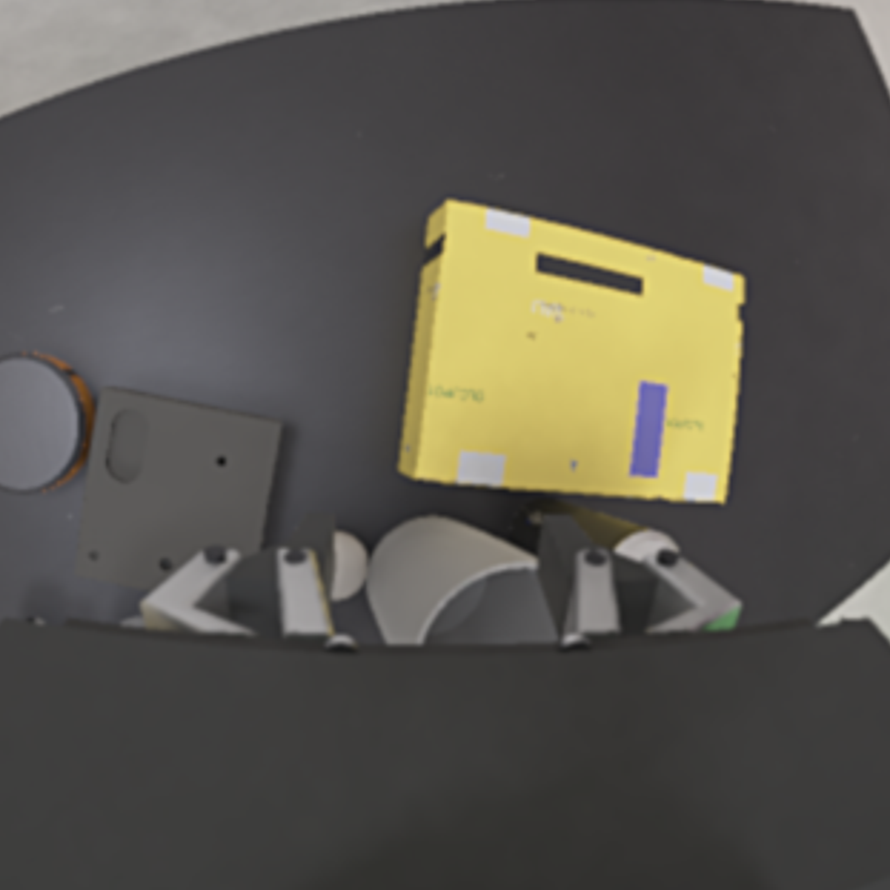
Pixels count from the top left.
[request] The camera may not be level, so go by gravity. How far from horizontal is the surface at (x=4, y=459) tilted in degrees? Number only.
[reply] 0
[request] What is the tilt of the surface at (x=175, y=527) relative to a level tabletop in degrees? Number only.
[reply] 0
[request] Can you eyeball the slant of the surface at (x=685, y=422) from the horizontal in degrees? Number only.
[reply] 0
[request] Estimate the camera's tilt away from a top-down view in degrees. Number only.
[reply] 18
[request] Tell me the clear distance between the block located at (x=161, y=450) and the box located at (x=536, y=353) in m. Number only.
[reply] 0.082
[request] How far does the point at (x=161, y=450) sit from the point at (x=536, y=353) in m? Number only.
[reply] 0.231
